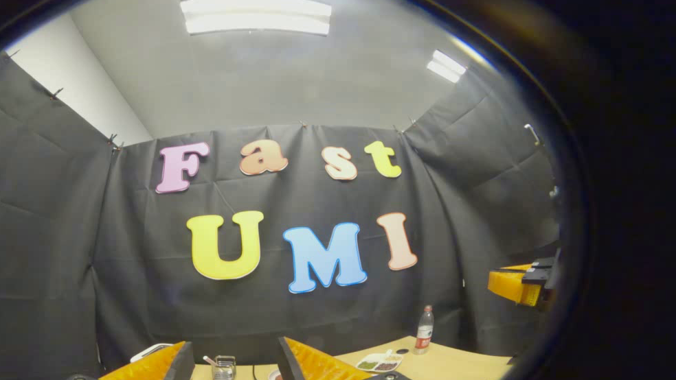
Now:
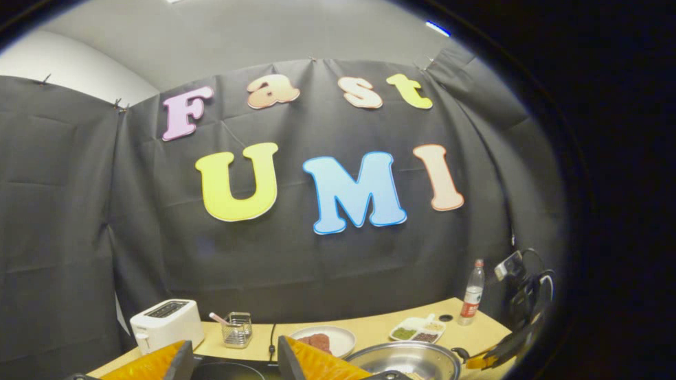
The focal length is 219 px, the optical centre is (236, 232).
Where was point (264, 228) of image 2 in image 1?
[245, 286]
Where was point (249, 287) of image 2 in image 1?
[229, 335]
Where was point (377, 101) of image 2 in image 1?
[352, 173]
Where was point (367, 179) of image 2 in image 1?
[336, 247]
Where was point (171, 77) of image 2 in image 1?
[163, 119]
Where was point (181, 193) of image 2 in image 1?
[170, 247]
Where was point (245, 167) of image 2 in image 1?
[233, 231]
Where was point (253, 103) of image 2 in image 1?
[245, 169]
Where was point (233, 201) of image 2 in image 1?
[220, 262]
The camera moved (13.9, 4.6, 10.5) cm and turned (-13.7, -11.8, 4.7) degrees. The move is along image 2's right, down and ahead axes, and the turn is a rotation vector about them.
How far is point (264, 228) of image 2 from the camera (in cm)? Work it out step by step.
In image 1: (245, 286)
Lens distortion: too large to triangulate
Depth by eye: about 82.4 cm
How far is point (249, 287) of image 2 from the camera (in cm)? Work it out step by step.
In image 1: (229, 335)
Lens distortion: too large to triangulate
Depth by eye: about 84.1 cm
